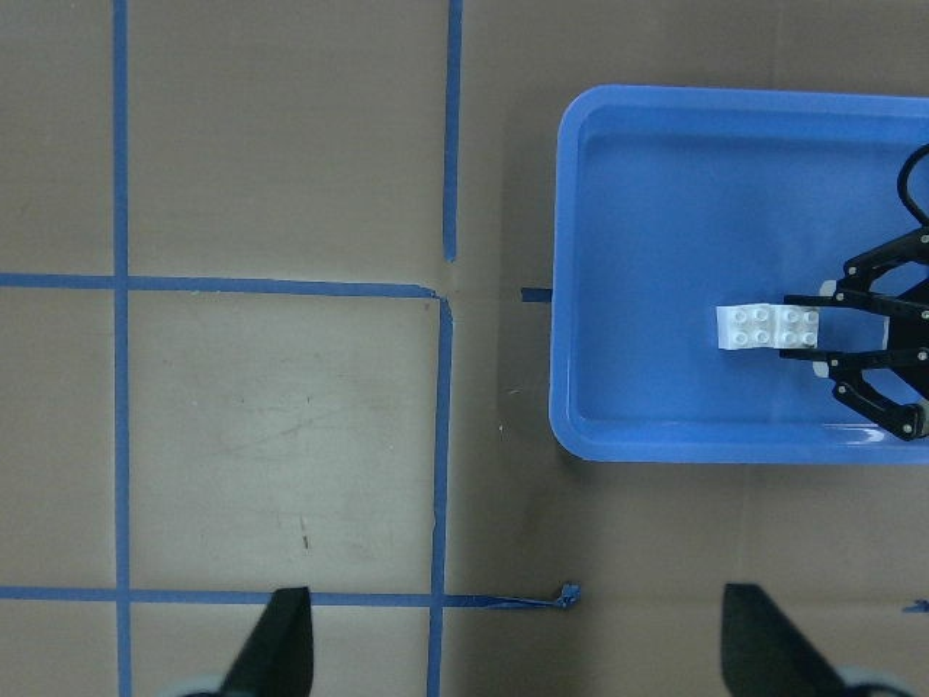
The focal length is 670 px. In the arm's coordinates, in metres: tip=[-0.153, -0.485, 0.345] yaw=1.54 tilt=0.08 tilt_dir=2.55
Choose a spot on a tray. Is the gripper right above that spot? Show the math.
Tray: pixel (704, 199)
Where the gripper would land: (467, 407)
Offset right in the picture ≈ 0.180 m
Offset up in the picture ≈ 0.153 m
Picture right, in the arm's axes = (cos(yaw), sin(yaw)) = (cos(1.54), sin(1.54)) = (0.031, 1.000)
Picture up, in the arm's axes = (-sin(yaw), cos(yaw)) = (-1.000, 0.031)
Move = offset right * picture right + offset up * picture up = 0.180 * (0.031, 1.000) + 0.153 * (-1.000, 0.031) = (-0.147, 0.185) m
Goal = tip + move = (-0.153, -0.485) + (-0.147, 0.185) = (-0.300, -0.300) m
Length of the move = sqrt((-0.147)^2 + 0.185^2) = 0.236 m
Lined up (within 0.02 m)? 0.236 >= 0.02, so no
